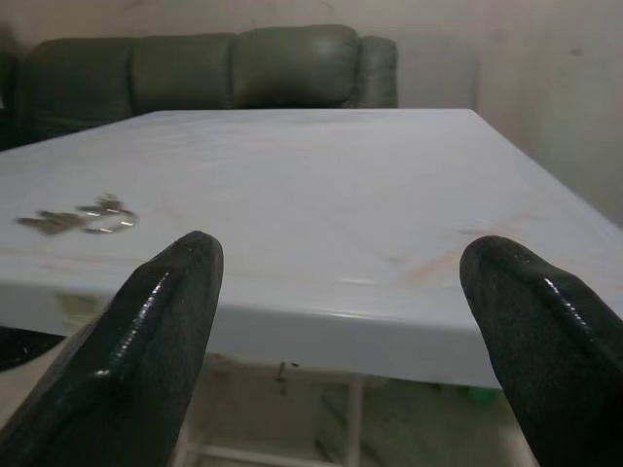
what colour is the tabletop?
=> The tabletop is white.
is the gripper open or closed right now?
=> The gripper is open.
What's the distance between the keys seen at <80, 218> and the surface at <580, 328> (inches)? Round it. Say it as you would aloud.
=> fifteen inches
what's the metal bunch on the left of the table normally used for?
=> opening locks
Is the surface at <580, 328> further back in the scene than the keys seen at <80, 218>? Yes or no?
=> no
